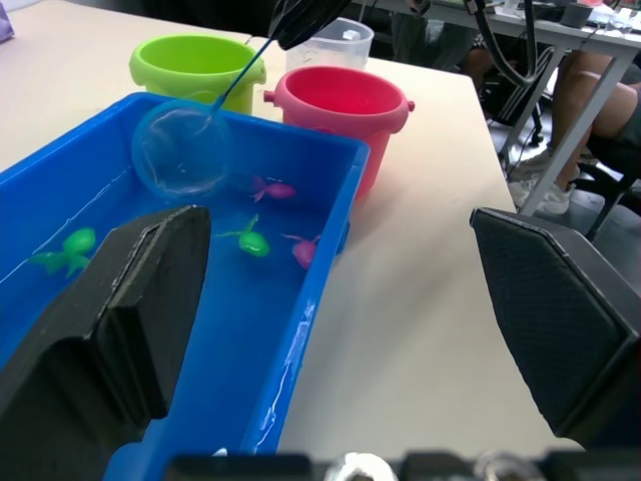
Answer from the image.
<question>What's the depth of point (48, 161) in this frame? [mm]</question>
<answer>227</answer>
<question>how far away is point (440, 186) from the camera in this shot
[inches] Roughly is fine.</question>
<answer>16</answer>
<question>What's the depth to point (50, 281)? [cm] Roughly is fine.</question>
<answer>24</answer>
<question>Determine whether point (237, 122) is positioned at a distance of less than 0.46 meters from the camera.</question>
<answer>Yes</answer>
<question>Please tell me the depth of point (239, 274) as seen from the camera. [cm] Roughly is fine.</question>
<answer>25</answer>
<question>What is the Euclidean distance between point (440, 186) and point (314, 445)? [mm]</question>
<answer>284</answer>
